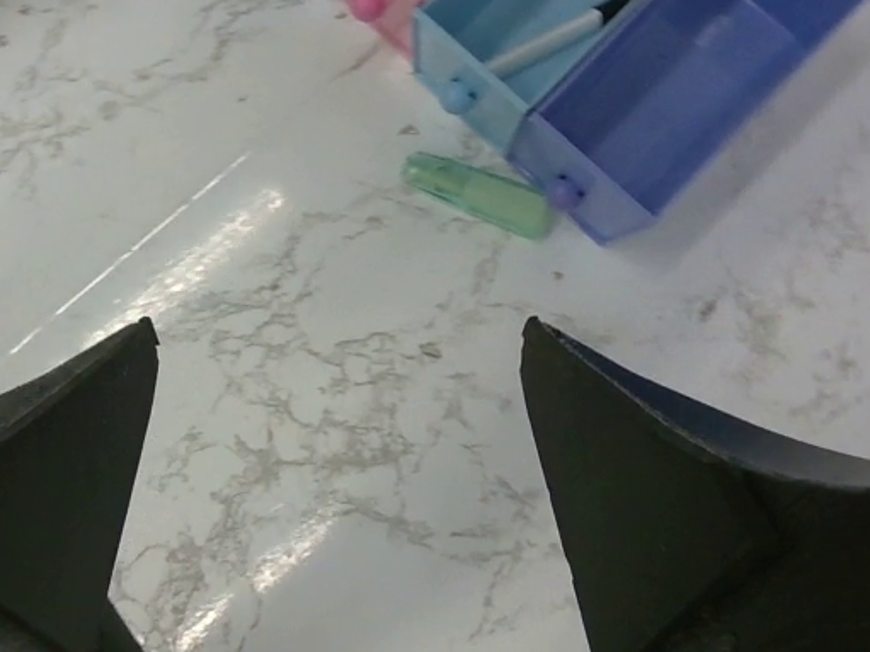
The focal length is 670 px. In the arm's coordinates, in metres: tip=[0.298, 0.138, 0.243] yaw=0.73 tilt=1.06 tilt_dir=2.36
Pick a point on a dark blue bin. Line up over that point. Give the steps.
Dark blue bin: at (627, 130)
Where the gripper would land: (384, 367)
Gap right in the picture ≈ 0.139 m
Gap up in the picture ≈ 0.130 m
Picture right, in the arm's axes = (cos(yaw), sin(yaw)) = (cos(0.73), sin(0.73)) = (0.745, 0.667)
Picture up, in the arm's axes = (-sin(yaw), cos(yaw)) = (-0.667, 0.745)
Move = gap right * picture right + gap up * picture up = 0.139 * (0.745, 0.667) + 0.130 * (-0.667, 0.745) = (0.017, 0.190) m
New position = tip + move = (0.298, 0.138) + (0.017, 0.190) = (0.315, 0.328) m
Distance to move = sqrt(0.017^2 + 0.190^2) = 0.191 m
Lined up before the move (within 0.02 m)? 0.191 >= 0.02, so no
